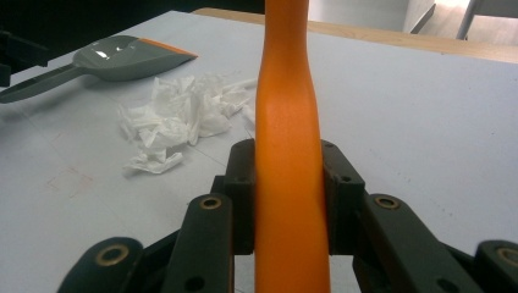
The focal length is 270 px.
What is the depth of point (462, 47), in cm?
38.2
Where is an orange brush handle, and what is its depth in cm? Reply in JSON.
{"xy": [292, 259], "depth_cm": 7.4}
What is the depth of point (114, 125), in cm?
31.7
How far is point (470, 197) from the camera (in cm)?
19.2
